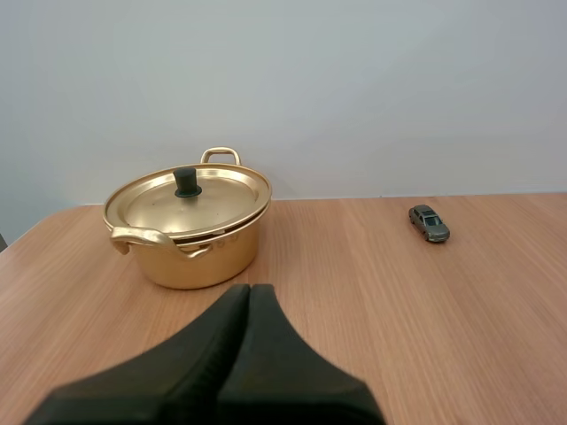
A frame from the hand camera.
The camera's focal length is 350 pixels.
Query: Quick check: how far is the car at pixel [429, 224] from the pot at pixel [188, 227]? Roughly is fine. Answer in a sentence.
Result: Going straight from the car at pixel [429, 224] to the pot at pixel [188, 227] covers 276 millimetres.
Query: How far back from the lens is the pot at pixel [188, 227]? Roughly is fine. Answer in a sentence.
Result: The pot at pixel [188, 227] has a depth from the camera of 306 millimetres.
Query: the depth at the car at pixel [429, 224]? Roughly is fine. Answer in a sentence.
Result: The camera sees the car at pixel [429, 224] at a depth of 410 millimetres.
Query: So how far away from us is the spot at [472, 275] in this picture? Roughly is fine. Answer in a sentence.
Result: As far as I can tell, the spot at [472, 275] is 346 millimetres from the camera.
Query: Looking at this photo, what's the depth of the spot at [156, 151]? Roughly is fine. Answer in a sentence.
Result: The camera is separated from the spot at [156, 151] by 475 millimetres.
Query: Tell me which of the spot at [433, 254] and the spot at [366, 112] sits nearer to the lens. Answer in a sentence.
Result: Of the spot at [366, 112] and the spot at [433, 254], the one nearer the lens is the spot at [433, 254].
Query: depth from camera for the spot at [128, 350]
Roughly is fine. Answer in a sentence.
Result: Seen from the camera, the spot at [128, 350] lies at a depth of 281 millimetres.
